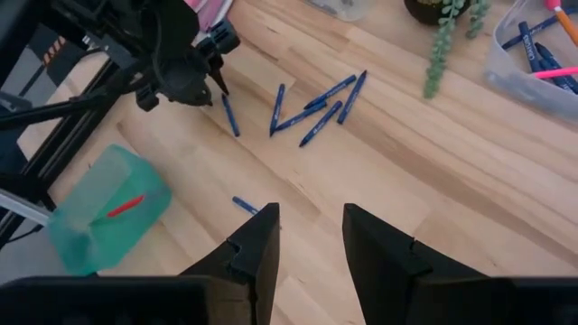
Would panning the wrist camera slightly right bring the pink pencil at column 564, row 71 nearer the image centre?
(1) yes
(2) no
=> (1)
Suppose the blue crayon at column 354, row 94 and the pink pencil at column 564, row 71 switched positions. On which side of the pink pencil at column 564, row 71 would the blue crayon at column 354, row 94 then be, left or right?
(1) left
(2) right
=> (2)
